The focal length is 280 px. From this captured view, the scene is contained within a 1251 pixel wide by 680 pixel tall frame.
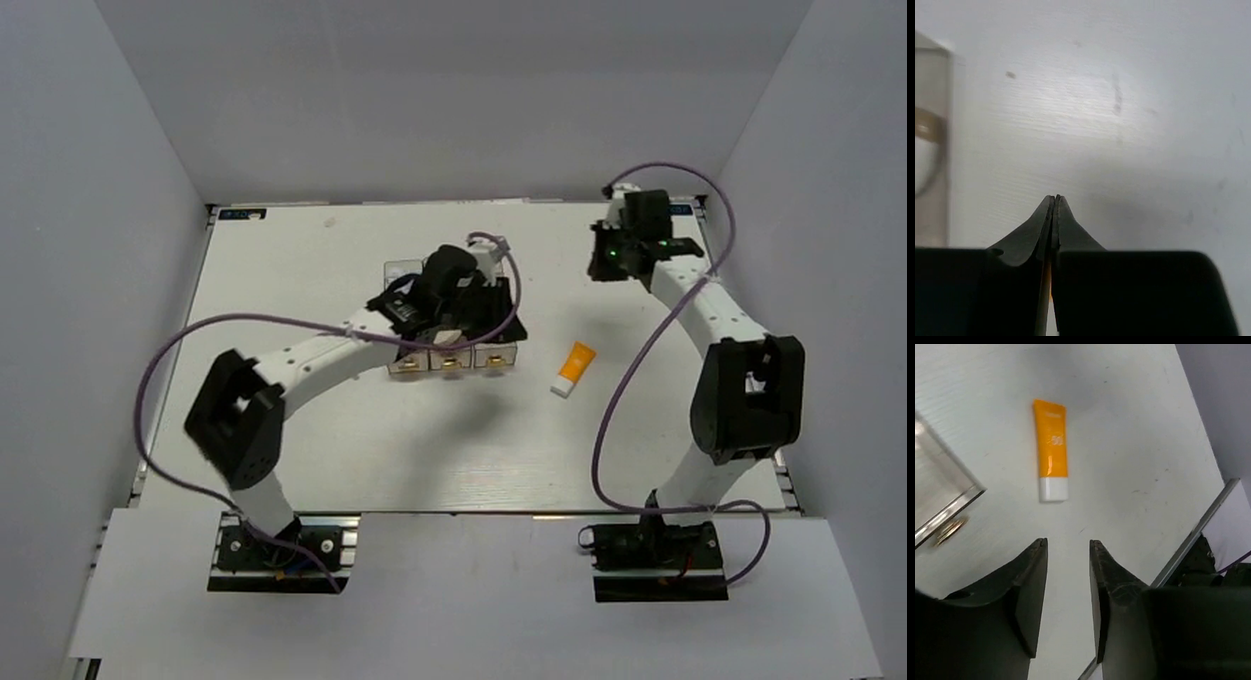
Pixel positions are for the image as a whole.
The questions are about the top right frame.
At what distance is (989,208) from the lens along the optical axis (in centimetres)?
29.2

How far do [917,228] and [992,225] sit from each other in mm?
92

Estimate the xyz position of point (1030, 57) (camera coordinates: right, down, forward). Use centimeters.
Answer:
(-5.3, -11.2, 27.4)

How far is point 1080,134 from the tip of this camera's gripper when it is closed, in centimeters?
13.9

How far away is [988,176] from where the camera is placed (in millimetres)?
289

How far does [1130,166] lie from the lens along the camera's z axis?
27.6cm

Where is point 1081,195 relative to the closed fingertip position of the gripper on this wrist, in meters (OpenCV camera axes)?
(0.013, 0.010, 0.134)

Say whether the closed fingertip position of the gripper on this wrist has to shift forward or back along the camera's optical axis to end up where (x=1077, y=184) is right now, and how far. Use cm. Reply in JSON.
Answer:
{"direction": "forward", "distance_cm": 13.3}

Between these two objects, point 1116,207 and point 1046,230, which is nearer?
point 1046,230

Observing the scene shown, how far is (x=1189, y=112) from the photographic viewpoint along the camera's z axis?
267 millimetres

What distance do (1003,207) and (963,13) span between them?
0.206 metres

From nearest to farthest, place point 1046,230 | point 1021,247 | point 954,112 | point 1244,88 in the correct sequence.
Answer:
point 1021,247, point 1046,230, point 1244,88, point 954,112

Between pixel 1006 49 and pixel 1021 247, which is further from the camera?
pixel 1006 49

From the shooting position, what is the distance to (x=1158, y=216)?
0.278 m

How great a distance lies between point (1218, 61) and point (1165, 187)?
12.7 centimetres

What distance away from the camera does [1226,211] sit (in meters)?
0.272

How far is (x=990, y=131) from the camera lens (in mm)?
285

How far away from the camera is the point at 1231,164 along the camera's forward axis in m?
0.268

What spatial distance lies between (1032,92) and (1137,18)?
0.402 feet

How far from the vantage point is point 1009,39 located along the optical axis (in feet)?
0.900

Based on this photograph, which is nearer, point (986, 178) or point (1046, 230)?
point (1046, 230)

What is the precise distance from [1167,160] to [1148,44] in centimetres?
11.2

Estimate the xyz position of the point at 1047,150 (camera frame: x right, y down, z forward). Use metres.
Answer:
(-0.037, -0.018, 0.281)

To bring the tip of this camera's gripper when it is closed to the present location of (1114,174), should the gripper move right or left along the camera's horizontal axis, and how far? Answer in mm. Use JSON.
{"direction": "right", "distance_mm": 46}

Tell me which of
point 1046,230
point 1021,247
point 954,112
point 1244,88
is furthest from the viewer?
point 954,112

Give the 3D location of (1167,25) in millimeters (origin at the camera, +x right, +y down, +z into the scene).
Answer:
(79, -133, 262)

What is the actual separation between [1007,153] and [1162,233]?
0.180 meters
